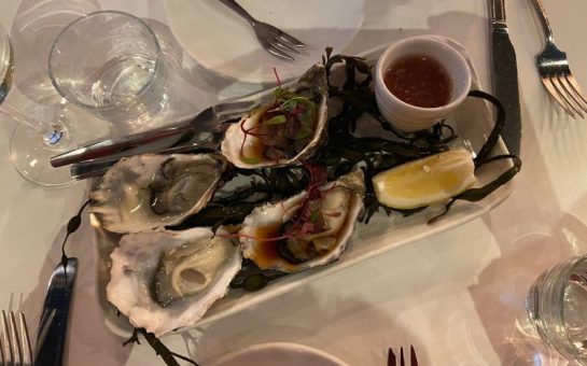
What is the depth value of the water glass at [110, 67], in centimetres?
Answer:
57.0 cm or so.
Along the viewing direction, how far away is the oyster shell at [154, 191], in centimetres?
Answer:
Around 53.0 cm.
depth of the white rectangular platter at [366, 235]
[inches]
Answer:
Its depth is about 20.8 in.
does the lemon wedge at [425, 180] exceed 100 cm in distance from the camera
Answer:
no
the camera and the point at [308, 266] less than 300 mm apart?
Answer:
no
